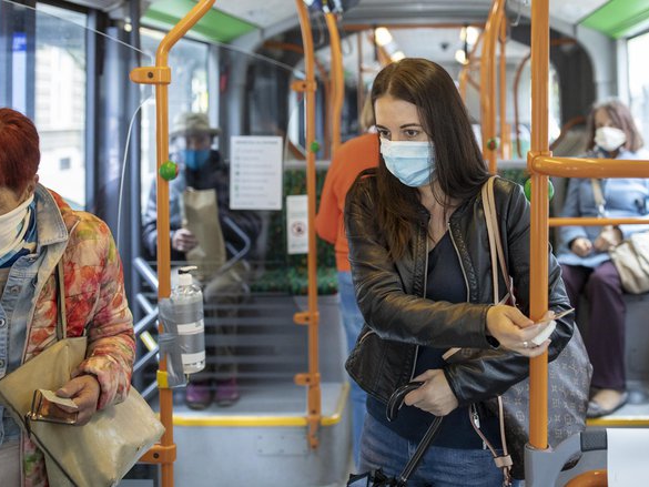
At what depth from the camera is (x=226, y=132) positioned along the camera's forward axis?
14.3ft

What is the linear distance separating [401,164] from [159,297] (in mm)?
951

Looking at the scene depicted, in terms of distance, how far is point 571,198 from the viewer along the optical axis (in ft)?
16.1

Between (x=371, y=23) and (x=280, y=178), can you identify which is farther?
(x=371, y=23)

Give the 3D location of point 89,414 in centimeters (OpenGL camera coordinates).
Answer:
(-45, -32, -175)

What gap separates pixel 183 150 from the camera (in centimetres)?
429

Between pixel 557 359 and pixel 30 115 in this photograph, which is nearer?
pixel 557 359

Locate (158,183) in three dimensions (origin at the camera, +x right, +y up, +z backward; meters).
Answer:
(-0.45, 0.16, -2.51)

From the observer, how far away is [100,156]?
275 cm

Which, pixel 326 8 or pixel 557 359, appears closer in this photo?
pixel 557 359

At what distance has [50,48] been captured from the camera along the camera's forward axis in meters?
2.53

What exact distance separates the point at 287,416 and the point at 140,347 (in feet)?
2.63

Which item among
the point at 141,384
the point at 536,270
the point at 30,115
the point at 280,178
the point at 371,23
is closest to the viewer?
the point at 536,270

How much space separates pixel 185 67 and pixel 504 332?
277 cm

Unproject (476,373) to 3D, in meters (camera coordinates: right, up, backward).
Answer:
(0.29, -0.25, -1.77)

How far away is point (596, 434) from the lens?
162 centimetres

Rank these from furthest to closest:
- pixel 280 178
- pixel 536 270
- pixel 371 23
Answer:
pixel 371 23 > pixel 280 178 > pixel 536 270

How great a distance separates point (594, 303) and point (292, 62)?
3.77 metres

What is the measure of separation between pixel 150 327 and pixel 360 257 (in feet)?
7.70

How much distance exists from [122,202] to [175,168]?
43 centimetres

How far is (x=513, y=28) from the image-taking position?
7301mm

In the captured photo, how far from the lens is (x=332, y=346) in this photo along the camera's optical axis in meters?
4.88

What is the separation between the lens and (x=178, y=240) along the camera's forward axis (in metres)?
4.12
